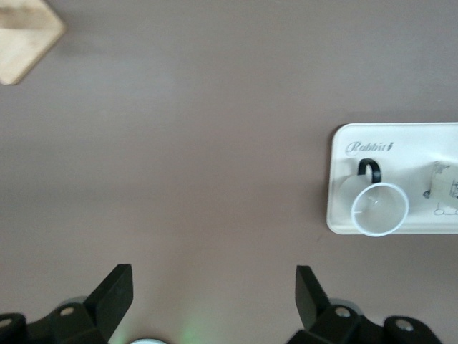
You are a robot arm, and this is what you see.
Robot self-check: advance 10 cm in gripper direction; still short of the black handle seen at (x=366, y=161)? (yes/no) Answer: Yes.
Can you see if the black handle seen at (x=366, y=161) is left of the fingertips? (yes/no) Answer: No.
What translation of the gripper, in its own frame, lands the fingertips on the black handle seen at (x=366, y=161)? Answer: 24.8 cm to the right, 5.7 cm up, 32.9 cm forward.
